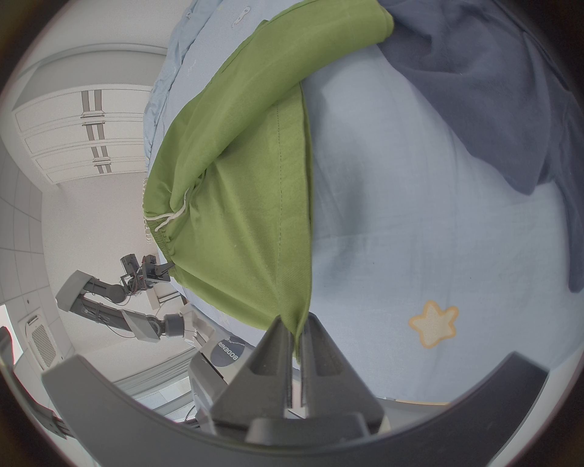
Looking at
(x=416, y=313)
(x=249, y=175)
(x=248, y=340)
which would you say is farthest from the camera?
(x=248, y=340)

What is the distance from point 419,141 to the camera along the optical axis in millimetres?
65

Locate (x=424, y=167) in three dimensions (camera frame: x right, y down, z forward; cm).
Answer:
(7.4, -3.7, 6.7)

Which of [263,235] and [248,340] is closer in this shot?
[263,235]

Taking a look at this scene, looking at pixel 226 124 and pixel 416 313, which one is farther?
pixel 226 124

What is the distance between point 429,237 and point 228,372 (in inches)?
12.99

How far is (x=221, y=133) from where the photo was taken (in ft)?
0.383

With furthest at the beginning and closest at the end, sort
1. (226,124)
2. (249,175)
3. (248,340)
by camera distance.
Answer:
(248,340) → (249,175) → (226,124)

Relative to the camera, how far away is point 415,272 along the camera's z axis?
8.0cm

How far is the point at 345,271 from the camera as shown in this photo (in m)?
0.110

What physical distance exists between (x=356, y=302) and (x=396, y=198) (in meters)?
0.079

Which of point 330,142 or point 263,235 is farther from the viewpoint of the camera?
point 263,235

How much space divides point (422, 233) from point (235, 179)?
162 mm

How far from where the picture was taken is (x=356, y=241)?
0.101m

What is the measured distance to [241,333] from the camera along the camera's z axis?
25.6cm

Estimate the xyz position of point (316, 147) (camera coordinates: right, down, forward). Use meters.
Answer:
(0.019, -0.063, 0.106)

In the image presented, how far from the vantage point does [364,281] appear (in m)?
0.102

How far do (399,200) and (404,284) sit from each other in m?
0.053

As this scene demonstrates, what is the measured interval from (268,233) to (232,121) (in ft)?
0.331

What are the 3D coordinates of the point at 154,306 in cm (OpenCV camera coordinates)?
(-266.2, 141.7, 228.3)

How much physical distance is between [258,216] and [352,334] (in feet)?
0.437

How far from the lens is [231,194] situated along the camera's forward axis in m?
0.156

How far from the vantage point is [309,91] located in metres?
0.098
